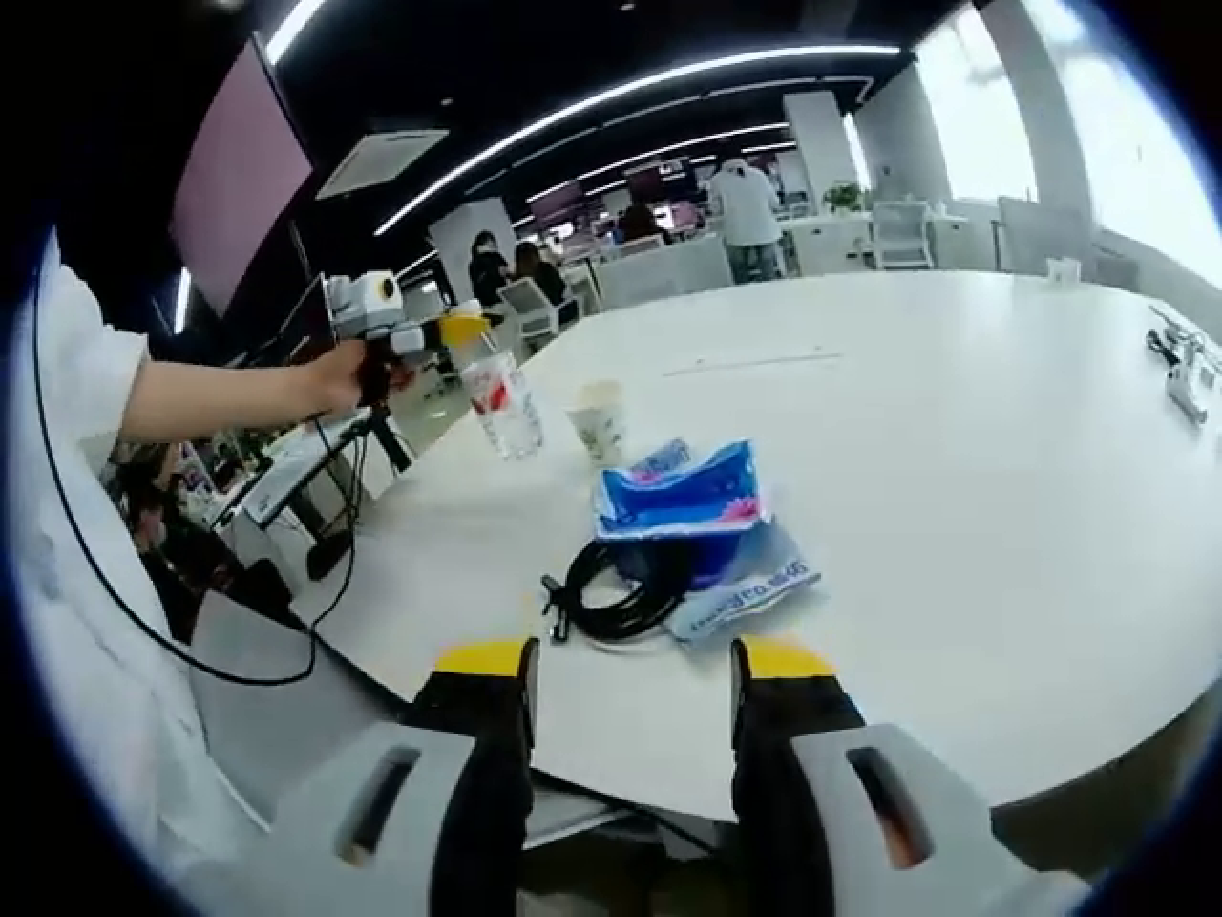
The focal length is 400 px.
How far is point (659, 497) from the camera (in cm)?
31.7
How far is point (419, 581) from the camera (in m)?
0.392
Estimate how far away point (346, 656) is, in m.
0.317
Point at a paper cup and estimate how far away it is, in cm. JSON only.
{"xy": [596, 411], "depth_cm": 41.9}
